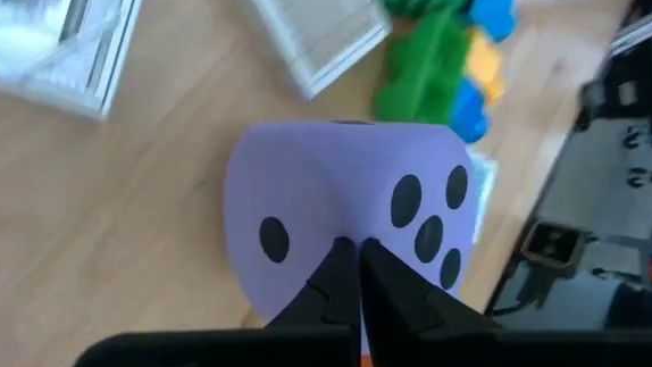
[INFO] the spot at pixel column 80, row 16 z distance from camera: 113 mm
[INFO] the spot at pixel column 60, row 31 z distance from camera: 110 mm
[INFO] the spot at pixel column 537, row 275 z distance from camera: 358 mm
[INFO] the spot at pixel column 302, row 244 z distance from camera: 120 mm
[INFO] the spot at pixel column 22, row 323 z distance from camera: 128 mm
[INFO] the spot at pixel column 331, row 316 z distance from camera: 62 mm
